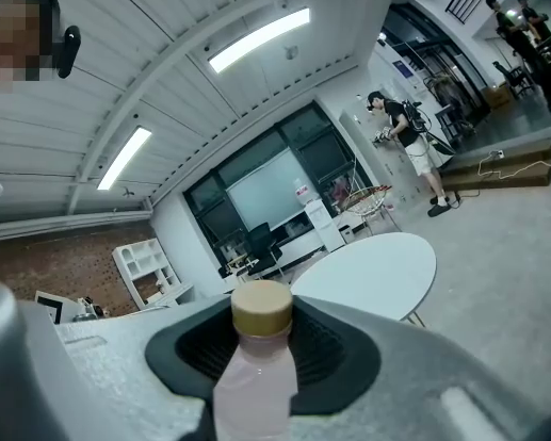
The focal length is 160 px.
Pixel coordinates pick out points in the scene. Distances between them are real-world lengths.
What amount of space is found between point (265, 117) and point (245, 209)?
1839 millimetres

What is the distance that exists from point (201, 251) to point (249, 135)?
8.575ft

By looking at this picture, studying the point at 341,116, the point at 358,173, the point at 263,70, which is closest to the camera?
the point at 263,70

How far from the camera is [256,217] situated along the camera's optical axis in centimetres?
329.3

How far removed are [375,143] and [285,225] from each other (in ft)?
7.009

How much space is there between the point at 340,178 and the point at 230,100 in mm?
2368

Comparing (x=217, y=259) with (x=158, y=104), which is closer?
(x=158, y=104)

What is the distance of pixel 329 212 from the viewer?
2.960 m

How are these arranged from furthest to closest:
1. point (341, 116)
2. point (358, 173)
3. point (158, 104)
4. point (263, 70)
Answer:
point (358, 173), point (341, 116), point (263, 70), point (158, 104)

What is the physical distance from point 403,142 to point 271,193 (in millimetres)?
2350

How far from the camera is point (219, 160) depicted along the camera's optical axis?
124.26 inches

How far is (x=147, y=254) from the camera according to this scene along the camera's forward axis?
8.959 feet

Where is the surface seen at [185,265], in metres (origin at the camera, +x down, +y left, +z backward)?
(1.049, 2.035, -3.321)

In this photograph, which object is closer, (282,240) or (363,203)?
(363,203)

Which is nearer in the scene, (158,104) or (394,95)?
(158,104)

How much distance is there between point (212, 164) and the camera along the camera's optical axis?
3.176 m

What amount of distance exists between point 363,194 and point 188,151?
3342mm

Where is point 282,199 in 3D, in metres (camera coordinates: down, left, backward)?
(-0.412, -0.149, -3.177)

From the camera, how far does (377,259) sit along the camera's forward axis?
0.483m

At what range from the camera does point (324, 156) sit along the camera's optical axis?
2.930m

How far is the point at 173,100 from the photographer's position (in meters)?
1.541

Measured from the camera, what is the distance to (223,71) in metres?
1.558

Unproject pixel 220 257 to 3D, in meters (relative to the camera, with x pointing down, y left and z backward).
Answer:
(0.846, 1.260, -3.518)
